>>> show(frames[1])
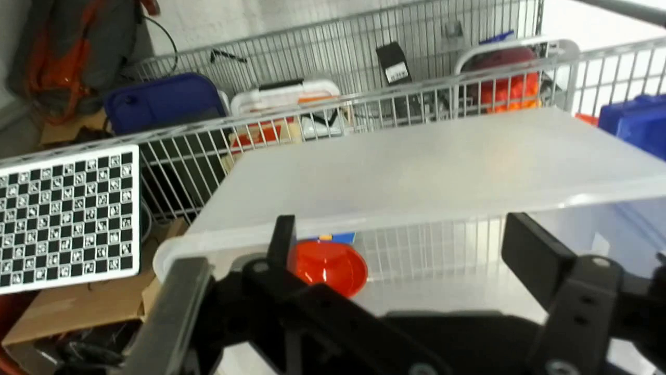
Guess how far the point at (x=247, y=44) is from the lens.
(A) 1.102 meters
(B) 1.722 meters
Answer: (A) 1.102 meters
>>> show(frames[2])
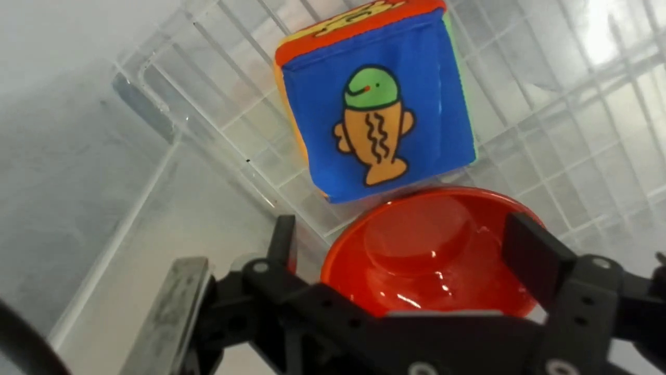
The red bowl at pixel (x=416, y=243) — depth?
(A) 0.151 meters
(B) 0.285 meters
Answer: (B) 0.285 meters
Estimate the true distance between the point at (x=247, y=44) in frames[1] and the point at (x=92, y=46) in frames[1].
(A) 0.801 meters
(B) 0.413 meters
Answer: (B) 0.413 meters
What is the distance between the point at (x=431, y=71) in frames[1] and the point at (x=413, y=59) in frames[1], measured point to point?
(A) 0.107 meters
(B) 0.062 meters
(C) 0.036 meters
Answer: (B) 0.062 meters
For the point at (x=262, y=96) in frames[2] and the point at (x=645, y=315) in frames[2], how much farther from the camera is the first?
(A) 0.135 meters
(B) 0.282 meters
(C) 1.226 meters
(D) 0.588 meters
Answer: (A) 0.135 meters
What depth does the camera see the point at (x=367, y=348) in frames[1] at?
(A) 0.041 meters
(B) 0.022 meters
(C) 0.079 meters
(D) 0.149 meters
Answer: (C) 0.079 meters
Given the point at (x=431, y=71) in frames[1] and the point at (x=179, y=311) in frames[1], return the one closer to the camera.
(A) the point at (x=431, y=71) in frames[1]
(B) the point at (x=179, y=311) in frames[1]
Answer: (B) the point at (x=179, y=311) in frames[1]
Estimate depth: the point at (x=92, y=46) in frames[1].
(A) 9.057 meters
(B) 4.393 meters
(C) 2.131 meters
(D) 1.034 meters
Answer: (D) 1.034 meters
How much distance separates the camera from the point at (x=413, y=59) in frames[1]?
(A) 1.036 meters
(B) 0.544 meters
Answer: (A) 1.036 meters
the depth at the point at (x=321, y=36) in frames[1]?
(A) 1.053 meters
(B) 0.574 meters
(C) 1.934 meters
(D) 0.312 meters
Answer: (A) 1.053 meters
